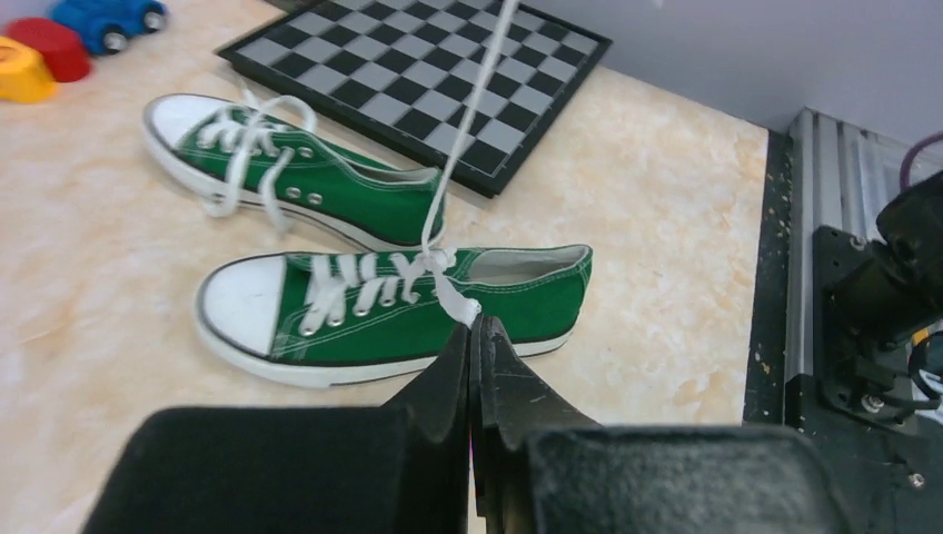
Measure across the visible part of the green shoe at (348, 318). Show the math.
Physical size ≈ 24.5 cm
Edge pixels: (198, 322), (579, 312)
Size in the image = √((579 − 198)² + (322 − 312)²) = 381 px
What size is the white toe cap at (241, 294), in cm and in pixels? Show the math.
Physical size ≈ 5.6 cm
Edge pixels: (230, 343), (249, 260)
Size in the image = √((249 − 230)² + (343 − 260)²) = 85 px
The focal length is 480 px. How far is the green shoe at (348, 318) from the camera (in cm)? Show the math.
Depth = focal length × physical size ÷ size in the image = 480 × 24.5 ÷ 381 = 30.9 cm
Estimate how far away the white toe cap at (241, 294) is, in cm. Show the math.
Depth = focal length × physical size ÷ size in the image = 480 × 5.6 ÷ 85 = 31.6 cm
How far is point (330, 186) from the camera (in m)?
0.35
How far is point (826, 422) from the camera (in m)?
0.35
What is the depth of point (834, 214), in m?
0.49
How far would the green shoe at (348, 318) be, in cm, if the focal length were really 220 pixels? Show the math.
Depth = focal length × physical size ÷ size in the image = 220 × 24.5 ÷ 381 = 14.1 cm
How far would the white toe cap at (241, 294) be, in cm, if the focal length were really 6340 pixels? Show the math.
Depth = focal length × physical size ÷ size in the image = 6340 × 5.6 ÷ 85 = 417.7 cm
